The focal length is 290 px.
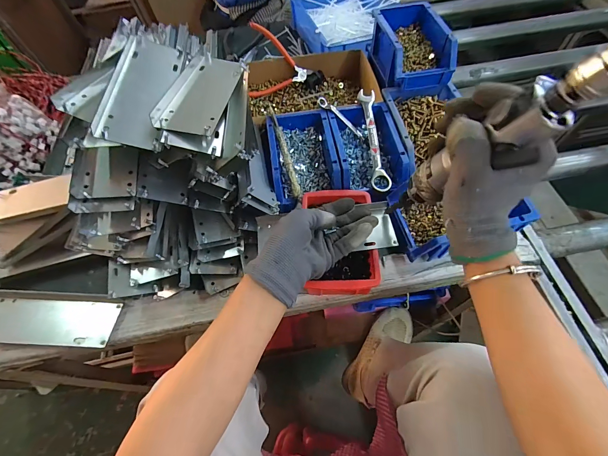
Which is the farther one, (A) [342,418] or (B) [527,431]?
(A) [342,418]

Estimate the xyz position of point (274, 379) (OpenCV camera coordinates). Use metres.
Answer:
(-0.103, 0.524, 1.004)

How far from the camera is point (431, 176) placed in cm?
27.9

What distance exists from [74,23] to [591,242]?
8.951ft

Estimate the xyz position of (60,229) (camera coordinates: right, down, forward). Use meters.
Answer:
(-0.359, 0.002, 0.428)

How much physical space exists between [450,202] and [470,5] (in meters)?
0.971

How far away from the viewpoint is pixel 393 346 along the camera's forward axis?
573 mm

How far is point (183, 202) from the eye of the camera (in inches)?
15.15

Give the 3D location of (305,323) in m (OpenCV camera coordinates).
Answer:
(0.004, 0.238, 0.727)

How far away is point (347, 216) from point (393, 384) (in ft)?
0.923

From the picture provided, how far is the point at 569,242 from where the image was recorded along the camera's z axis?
46.8 centimetres

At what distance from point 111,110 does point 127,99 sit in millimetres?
28

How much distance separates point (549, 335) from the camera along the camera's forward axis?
22.8 cm

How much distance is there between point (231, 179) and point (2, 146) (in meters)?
0.563

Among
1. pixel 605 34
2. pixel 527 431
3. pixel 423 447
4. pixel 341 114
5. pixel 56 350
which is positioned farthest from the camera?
pixel 605 34

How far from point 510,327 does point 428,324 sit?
1.692 ft

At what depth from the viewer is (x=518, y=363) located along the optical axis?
0.789 ft

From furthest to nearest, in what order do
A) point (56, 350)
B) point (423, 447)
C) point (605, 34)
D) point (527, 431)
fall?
point (605, 34), point (56, 350), point (423, 447), point (527, 431)

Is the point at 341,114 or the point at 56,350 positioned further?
the point at 341,114

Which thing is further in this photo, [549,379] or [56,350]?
[56,350]

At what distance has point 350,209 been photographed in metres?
0.377

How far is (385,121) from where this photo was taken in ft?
1.577

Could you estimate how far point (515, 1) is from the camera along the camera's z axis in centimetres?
84.4
